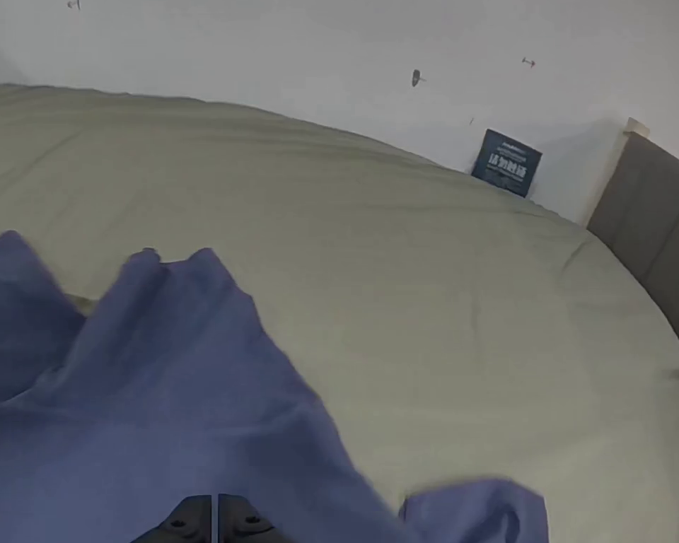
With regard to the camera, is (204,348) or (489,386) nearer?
(204,348)

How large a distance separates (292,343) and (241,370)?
0.06 metres

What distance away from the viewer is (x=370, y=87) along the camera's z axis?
1.00 metres

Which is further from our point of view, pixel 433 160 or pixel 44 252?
pixel 433 160

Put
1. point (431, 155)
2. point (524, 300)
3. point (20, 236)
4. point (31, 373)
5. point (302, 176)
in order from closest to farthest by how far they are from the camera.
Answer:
point (31, 373) → point (20, 236) → point (524, 300) → point (302, 176) → point (431, 155)

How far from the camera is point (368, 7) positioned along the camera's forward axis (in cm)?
88.8

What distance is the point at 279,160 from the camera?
2.194ft

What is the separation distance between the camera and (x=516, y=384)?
15.23 inches

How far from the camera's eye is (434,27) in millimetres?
904

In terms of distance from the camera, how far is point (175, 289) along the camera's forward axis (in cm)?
33.2

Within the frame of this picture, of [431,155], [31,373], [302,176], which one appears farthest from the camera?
[431,155]

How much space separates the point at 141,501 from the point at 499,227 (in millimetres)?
706

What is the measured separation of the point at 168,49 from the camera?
0.94 metres

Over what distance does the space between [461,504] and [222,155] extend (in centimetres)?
58.5

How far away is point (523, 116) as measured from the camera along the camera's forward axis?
1.00 meters

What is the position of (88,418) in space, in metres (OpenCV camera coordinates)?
(-0.161, 0.095, 0.212)

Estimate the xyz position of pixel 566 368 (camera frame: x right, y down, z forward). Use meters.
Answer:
(0.278, 0.101, 0.435)

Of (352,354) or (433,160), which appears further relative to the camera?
(433,160)

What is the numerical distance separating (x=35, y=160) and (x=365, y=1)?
2.732 feet

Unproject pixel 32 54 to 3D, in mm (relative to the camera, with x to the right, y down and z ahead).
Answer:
(-895, -758, 907)

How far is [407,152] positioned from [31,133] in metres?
0.84

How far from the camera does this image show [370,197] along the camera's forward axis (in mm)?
634

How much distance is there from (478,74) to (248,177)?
2.406 ft
